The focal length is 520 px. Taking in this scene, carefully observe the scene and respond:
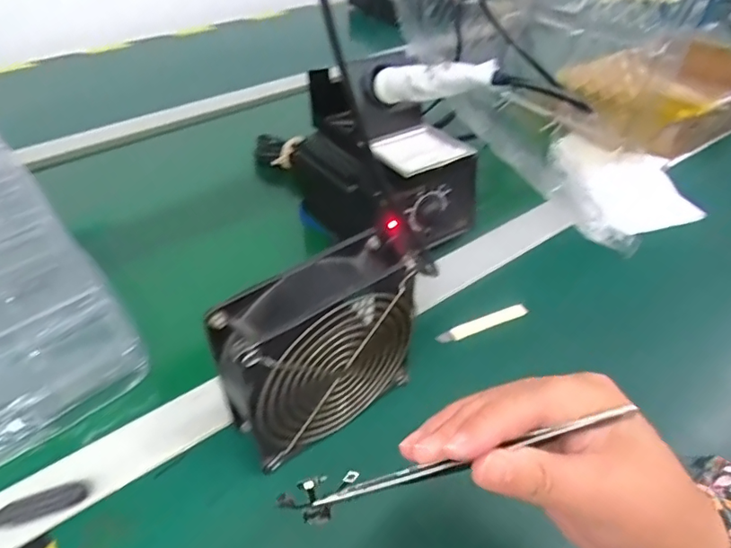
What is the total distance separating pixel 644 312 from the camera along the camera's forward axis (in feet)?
1.929

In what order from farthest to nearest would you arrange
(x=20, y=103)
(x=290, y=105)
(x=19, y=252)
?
1. (x=20, y=103)
2. (x=290, y=105)
3. (x=19, y=252)

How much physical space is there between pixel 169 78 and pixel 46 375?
590 millimetres

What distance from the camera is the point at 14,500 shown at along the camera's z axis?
308mm

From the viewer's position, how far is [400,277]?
0.993ft

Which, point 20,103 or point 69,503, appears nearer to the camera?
point 69,503

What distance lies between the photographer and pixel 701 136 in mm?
646

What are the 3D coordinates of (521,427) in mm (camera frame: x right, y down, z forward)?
(61, 60, 204)

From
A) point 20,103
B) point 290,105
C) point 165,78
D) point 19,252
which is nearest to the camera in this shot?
point 19,252

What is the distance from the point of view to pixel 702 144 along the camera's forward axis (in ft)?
2.154

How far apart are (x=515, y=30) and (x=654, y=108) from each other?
0.237m

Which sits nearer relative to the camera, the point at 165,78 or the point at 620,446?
the point at 620,446

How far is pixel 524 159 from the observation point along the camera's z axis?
1.720 ft

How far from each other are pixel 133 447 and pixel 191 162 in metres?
0.396

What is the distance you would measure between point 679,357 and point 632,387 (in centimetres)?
7.6

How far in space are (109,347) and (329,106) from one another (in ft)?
0.970

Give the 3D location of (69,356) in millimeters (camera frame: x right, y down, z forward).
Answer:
(-222, 62, 389)

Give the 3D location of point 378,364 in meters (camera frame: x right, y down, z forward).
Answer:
(0.008, 0.059, 0.338)

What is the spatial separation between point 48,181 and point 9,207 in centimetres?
9.6

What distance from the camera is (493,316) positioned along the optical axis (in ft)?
1.417

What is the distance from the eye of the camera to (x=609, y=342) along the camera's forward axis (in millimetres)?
638

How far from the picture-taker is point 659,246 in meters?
0.536
